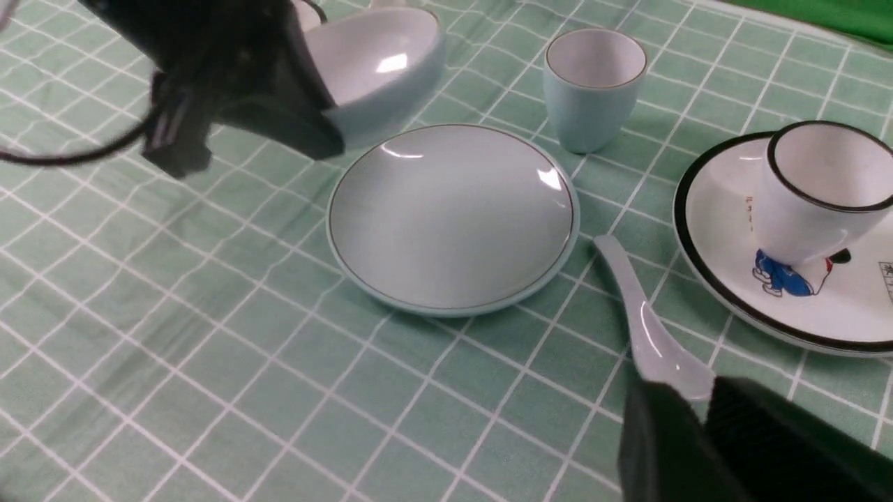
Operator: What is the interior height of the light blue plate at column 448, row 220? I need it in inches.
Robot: 0.5
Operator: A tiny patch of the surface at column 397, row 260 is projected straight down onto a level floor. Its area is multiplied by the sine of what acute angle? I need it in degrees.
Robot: 80
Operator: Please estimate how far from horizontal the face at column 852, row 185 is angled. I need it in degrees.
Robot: 22
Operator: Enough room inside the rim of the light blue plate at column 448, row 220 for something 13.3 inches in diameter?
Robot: no
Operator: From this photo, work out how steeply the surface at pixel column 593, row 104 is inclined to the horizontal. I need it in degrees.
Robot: 77
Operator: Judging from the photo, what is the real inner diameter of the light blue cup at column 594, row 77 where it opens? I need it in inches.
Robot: 2.6
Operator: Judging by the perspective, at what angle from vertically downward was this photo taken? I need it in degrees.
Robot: 38
